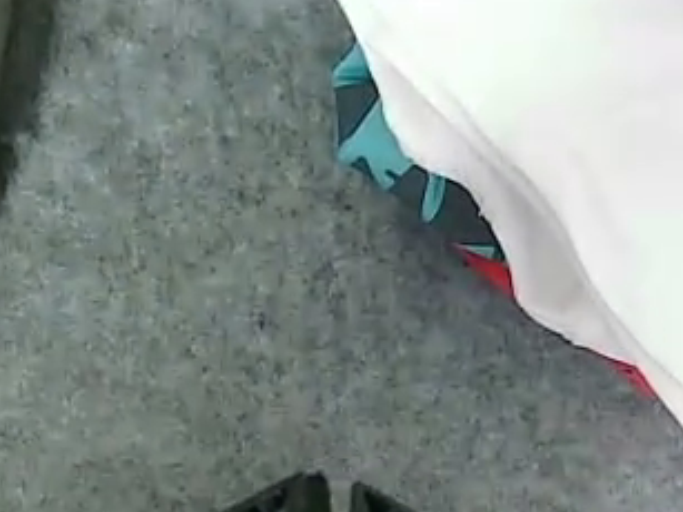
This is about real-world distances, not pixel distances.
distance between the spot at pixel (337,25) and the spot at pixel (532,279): 3.4 inches
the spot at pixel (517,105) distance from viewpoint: 8.4 inches
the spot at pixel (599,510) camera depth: 10.7 inches
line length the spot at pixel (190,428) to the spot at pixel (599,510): 4.5 inches
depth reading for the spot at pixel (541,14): 8.5 inches
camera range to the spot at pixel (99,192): 10.1 inches
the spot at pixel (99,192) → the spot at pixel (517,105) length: 4.3 inches
